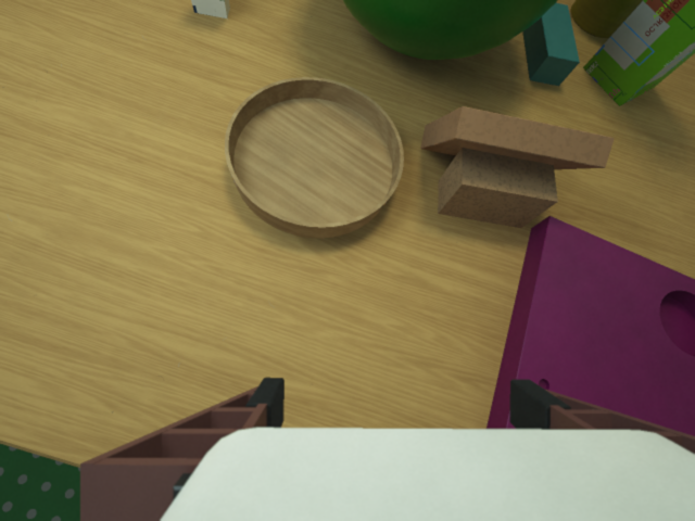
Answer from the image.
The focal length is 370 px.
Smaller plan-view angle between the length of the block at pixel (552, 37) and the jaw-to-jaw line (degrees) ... 86
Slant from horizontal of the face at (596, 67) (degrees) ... 90
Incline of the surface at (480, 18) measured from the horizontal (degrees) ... 84
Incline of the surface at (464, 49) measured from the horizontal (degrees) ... 61
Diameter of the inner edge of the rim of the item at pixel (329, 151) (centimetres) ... 13.0
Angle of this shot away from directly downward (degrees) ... 22
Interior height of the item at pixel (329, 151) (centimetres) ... 1.8
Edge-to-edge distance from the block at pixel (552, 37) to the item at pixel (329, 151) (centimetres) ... 18.0
